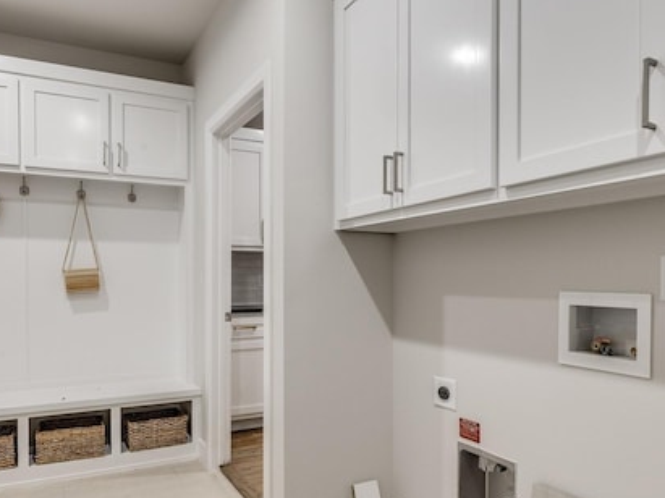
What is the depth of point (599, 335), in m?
1.533
